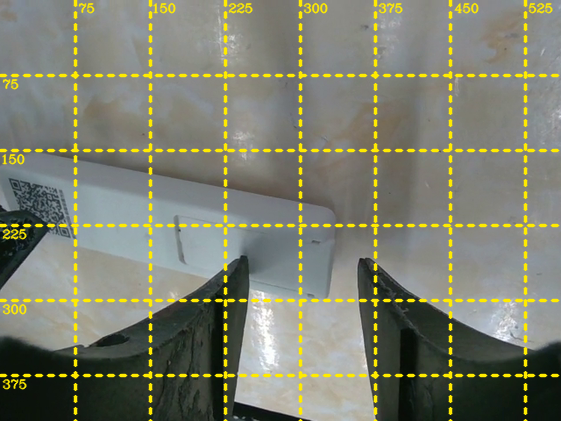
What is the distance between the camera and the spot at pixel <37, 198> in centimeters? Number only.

17.5

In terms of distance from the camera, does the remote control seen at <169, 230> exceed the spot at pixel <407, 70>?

Yes

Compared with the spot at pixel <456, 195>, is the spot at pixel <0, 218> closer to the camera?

No

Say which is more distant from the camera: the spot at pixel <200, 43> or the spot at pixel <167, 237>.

spot at pixel <167, 237>

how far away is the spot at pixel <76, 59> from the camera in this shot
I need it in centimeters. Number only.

15.9

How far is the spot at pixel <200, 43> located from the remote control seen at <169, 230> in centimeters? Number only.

7.2

